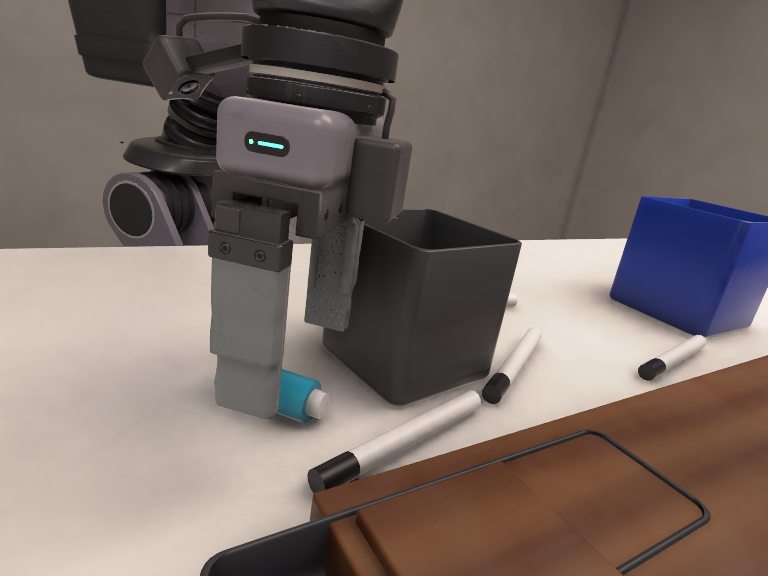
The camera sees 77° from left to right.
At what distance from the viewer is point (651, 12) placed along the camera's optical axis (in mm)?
3530

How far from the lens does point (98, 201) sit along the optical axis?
7.909 ft

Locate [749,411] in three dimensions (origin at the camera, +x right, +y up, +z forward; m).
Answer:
(0.247, -0.084, 0.329)

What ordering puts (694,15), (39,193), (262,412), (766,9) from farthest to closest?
(694,15), (766,9), (39,193), (262,412)

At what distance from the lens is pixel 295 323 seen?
418 mm

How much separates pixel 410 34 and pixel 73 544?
3174 mm

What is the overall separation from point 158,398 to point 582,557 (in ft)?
0.79

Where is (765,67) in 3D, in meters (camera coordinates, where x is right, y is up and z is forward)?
(2.332, 1.348, 2.971)

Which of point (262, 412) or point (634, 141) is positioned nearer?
point (262, 412)

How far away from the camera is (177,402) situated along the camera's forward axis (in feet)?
0.96

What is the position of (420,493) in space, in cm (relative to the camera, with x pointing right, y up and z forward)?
(1.5, -8.7, 20.6)

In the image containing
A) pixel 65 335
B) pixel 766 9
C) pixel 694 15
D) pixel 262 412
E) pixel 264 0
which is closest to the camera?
pixel 264 0

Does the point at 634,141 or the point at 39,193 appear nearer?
the point at 39,193

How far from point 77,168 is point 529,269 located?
2.39 meters

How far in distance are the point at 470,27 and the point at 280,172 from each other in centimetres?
337.6

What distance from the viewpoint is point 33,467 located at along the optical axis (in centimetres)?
23.2

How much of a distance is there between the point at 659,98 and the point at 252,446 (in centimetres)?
412.1

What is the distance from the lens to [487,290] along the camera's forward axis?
33.0cm

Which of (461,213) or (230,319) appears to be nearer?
(230,319)

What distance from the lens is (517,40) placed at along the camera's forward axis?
3.31 m

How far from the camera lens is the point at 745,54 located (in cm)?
305.4

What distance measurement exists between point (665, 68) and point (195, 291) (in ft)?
13.27

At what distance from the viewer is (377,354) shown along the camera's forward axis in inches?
12.74
